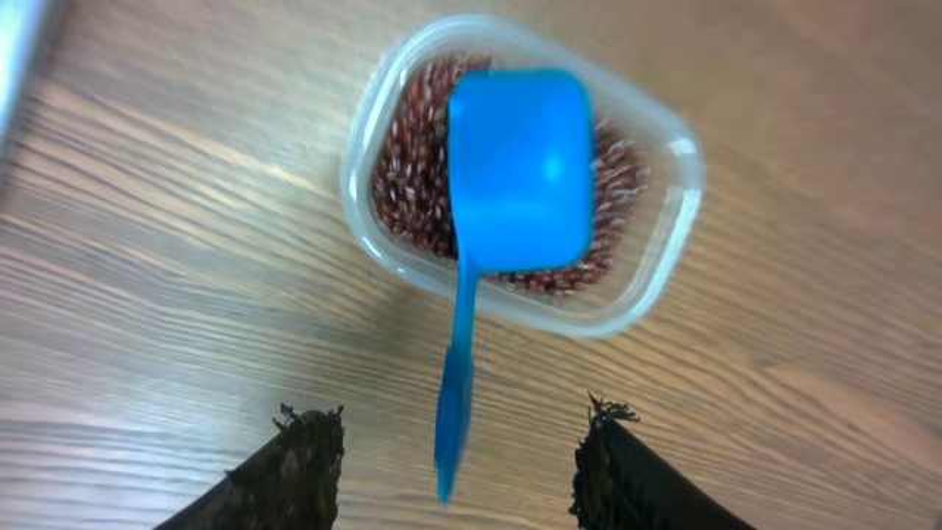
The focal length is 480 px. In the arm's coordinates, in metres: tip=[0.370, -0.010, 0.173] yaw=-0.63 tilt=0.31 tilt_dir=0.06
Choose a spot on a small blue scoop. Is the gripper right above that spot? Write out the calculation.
Small blue scoop: pixel (521, 186)
Spot straight below the gripper: (403, 281)
Offset right in the image ≈ 0.042 m
Offset up in the image ≈ 0.043 m
Image right, in the arm's axes = (cos(yaw), sin(yaw)) = (cos(-0.63), sin(-0.63)) = (0.808, -0.589)
Image up, in the arm's axes = (-sin(yaw), cos(yaw)) = (0.589, 0.808)
Move = offset right × image right + offset up × image up = 0.042 × (0.808, -0.589) + 0.043 × (0.589, 0.808) = (0.059, 0.010) m
Target = tip + move = (0.370, -0.010) + (0.059, 0.010) = (0.429, 0.000) m
Length of the move = √(0.059² + 0.010²) = 0.060 m
Lined up (within 0.02 m)? 0.060 ≥ 0.02, so no
